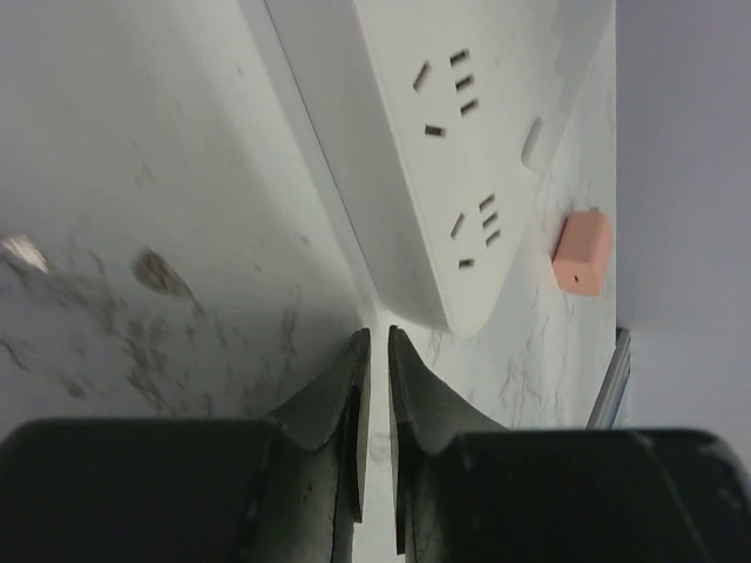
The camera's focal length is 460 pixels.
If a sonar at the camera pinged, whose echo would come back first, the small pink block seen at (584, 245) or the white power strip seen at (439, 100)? the white power strip
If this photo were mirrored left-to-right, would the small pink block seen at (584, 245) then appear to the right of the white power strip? no
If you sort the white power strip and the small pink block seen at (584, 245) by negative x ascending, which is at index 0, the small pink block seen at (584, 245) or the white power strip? the small pink block
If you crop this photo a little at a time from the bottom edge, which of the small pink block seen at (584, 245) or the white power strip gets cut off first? the small pink block
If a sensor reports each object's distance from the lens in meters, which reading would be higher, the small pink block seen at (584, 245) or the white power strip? the small pink block
